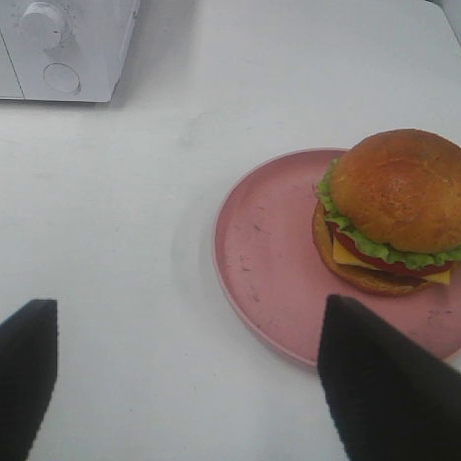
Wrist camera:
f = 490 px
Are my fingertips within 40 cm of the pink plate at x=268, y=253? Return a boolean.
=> True
